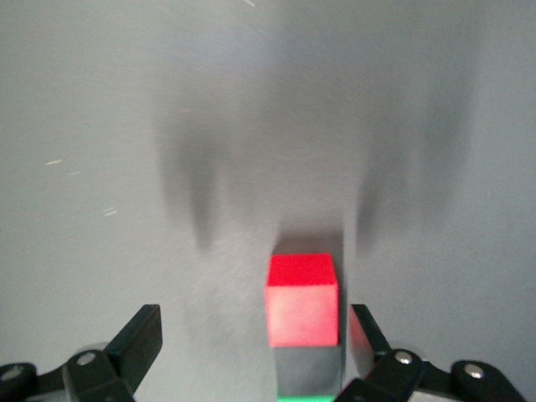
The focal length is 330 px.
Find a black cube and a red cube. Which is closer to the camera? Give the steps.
Black cube: at (309, 368), depth ≈ 20.8 cm
Red cube: at (301, 297), depth ≈ 15.2 cm
Depths: 15.2 < 20.8
Answer: red cube
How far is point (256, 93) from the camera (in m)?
0.17
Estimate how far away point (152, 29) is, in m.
0.16
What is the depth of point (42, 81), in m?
0.17
